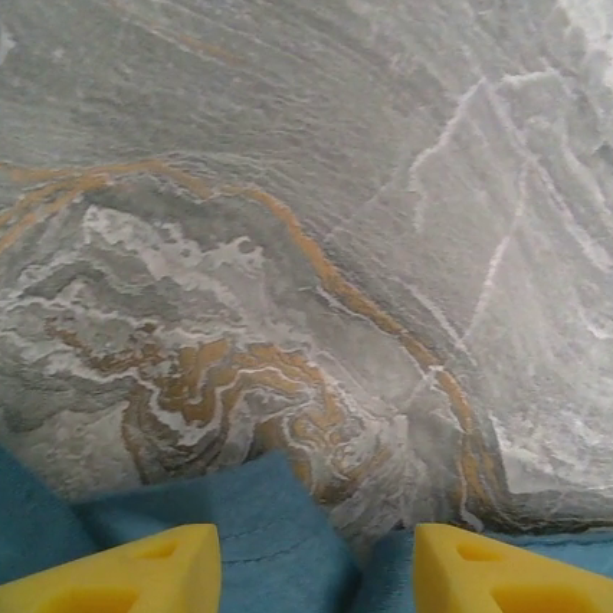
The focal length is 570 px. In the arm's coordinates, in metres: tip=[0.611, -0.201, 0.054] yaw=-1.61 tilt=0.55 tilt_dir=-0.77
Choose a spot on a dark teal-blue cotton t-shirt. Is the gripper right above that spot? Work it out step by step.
Dark teal-blue cotton t-shirt: pixel (272, 530)
Going straight down, the gripper lands at: (274, 513)
Gap right in the image ~ 0.000 m
Gap up in the image ~ -0.004 m
Image right, in the arm's axes = (cos(yaw), sin(yaw)) = (cos(-1.61), sin(-1.61)) = (-0.039, -0.999)
Image up, in the arm's axes = (-sin(yaw), cos(yaw)) = (0.999, -0.039)
Move = gap right * image right + gap up * image up = 0.000 * (-0.039, -0.999) + (-0.004) * (0.999, -0.039) = (-0.004, 0.000) m
Goal = tip + move = (0.611, -0.201) + (-0.004, 0.000) = (0.607, -0.201) m
Length of the move = sqrt((-0.004)**2 + 0.000**2) = 0.004 m
Lined up (within 0.02 m)? 0.004 < 0.02, so yes
